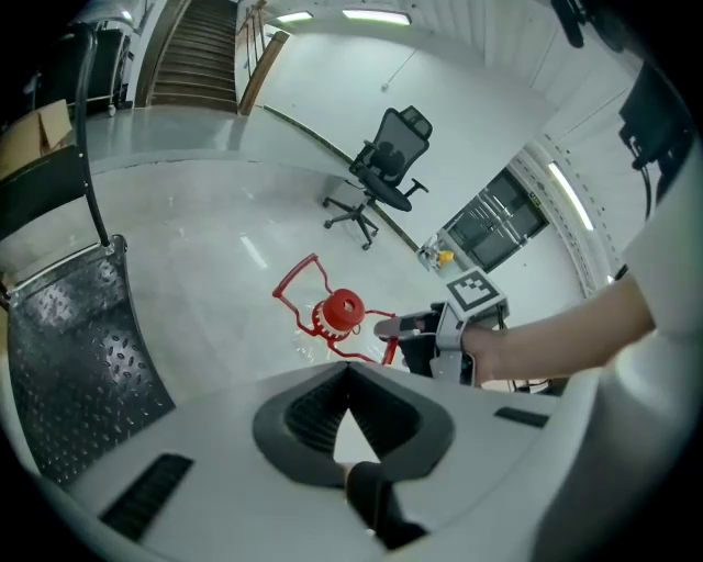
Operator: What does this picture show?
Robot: A fisheye view of a white room with a shiny floor, where a hand-held gripper is near a red object with looped arms, with a wheeled chair and a staircase in the background.
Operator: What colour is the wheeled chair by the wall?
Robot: Black
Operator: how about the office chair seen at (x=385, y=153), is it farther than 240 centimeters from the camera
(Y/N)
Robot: N
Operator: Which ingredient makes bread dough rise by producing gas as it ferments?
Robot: Yeast
